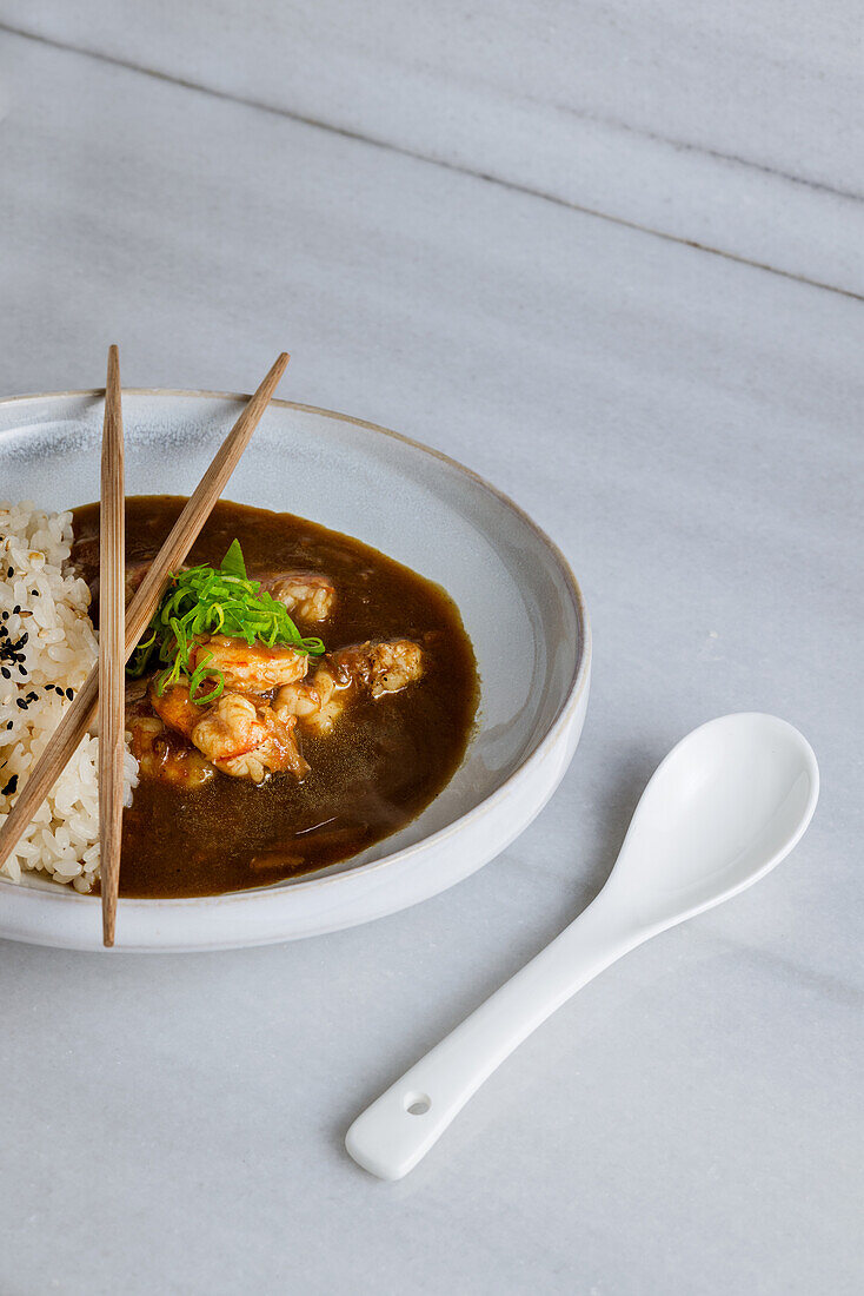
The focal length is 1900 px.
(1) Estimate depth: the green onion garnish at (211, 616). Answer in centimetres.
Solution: The camera is 51.4 cm from the green onion garnish at (211, 616).
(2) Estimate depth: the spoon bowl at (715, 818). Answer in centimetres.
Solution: The camera is 50.2 cm from the spoon bowl at (715, 818).
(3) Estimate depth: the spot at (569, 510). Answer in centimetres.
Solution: The camera is 64.6 cm from the spot at (569, 510).
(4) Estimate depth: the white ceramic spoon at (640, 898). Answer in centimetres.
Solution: The camera is 48.1 cm from the white ceramic spoon at (640, 898).
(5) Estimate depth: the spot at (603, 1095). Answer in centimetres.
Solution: The camera is 45.1 cm from the spot at (603, 1095).
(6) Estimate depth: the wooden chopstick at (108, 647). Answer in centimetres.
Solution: The camera is 46.6 cm from the wooden chopstick at (108, 647).
